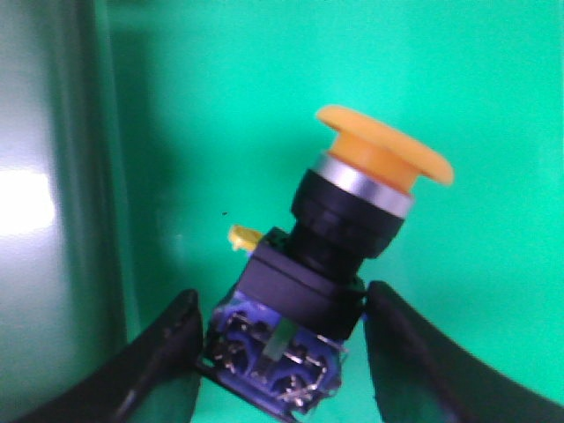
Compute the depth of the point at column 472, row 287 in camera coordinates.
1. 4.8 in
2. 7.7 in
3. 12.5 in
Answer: 2.
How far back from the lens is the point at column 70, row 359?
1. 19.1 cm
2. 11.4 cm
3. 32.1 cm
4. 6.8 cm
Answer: 2.
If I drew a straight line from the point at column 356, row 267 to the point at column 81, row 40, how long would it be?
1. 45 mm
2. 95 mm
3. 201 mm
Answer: 2.
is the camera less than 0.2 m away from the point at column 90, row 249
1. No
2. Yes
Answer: 2.
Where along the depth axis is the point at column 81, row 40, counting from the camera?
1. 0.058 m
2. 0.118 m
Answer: 2.
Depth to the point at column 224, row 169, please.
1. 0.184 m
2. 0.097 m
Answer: 1.
